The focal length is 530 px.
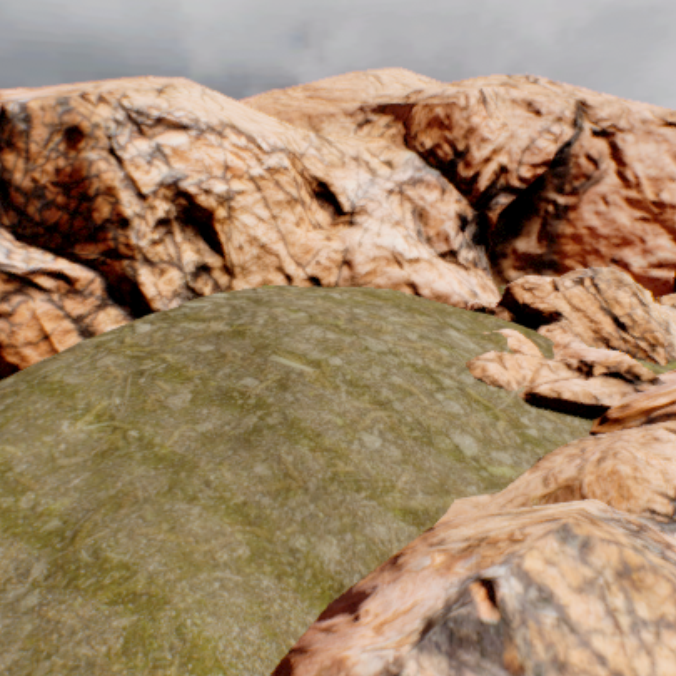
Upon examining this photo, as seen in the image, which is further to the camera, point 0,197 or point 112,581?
point 0,197

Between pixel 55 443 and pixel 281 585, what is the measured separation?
897 centimetres

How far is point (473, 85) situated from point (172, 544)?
4304 cm

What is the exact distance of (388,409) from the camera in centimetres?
1776

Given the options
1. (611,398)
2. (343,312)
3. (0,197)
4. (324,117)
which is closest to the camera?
(611,398)

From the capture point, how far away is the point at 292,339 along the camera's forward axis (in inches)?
848

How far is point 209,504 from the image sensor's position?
1407 cm

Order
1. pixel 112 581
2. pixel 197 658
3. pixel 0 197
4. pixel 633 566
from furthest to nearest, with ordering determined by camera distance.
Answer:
pixel 0 197 → pixel 112 581 → pixel 197 658 → pixel 633 566

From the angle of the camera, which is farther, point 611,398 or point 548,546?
point 611,398

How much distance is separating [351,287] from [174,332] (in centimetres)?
1125

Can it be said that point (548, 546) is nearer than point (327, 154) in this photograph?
Yes

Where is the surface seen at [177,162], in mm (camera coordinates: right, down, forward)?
(-7814, -8747, 27133)

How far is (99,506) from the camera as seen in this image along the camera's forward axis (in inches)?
558

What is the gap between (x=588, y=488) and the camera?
39.3 feet

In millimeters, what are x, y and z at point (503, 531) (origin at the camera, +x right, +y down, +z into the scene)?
(1740, 2011, 5489)

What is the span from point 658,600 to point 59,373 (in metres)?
21.0

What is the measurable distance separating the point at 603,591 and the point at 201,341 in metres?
19.6

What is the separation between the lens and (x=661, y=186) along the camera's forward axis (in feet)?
121

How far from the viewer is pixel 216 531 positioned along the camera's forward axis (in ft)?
43.3

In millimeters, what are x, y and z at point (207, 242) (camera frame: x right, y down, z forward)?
(-6476, -4889, 27740)

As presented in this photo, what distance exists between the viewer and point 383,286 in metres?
32.2

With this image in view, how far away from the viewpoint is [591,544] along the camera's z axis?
468 cm

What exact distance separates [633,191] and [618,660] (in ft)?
135
